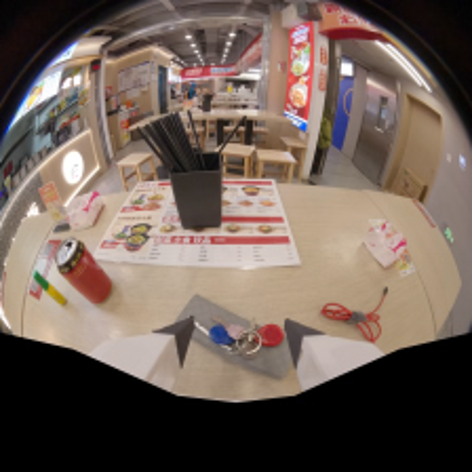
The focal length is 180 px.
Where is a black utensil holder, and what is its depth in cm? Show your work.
Location: (199, 194)
Endpoints: (174, 192), (223, 188)
Span in the image = √((223 - 174)² + (192 - 188)²) = 49 px
Physical span ≈ 8.3 cm
Distance = focal length × physical span / span in the image = 180 × 8.3 / 49 = 30.5 cm
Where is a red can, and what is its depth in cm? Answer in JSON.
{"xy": [85, 268], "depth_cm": 19.2}
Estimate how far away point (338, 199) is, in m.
0.467
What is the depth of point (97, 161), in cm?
207.2
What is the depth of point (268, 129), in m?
2.160
